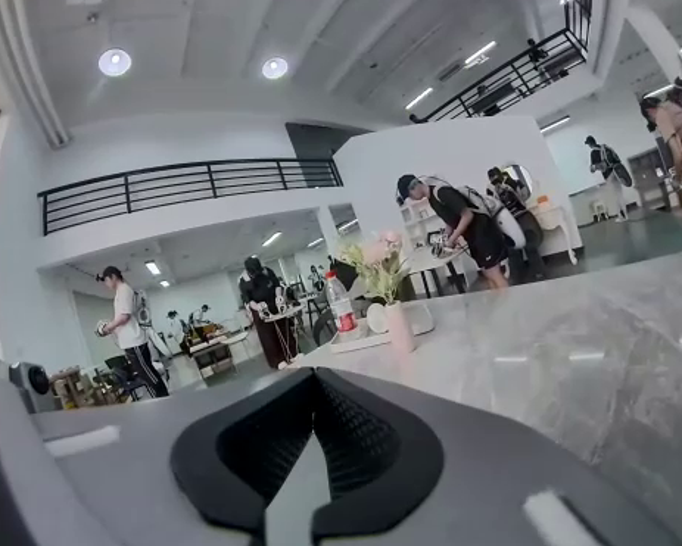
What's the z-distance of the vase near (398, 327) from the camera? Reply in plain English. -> The distance between the lens and the vase near (398, 327) is 49.7 cm.
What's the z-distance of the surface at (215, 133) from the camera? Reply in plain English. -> The distance between the lens and the surface at (215, 133) is 365.8 cm.
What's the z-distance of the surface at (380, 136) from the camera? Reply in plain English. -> The distance between the lens and the surface at (380, 136) is 399.0 cm.
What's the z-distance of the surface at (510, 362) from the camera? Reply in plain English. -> The distance between the lens and the surface at (510, 362) is 32.1 cm.
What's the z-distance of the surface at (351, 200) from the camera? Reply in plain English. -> The distance between the lens and the surface at (351, 200) is 491.4 cm.
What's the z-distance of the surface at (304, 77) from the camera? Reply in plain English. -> The distance between the lens and the surface at (304, 77) is 475.8 cm.
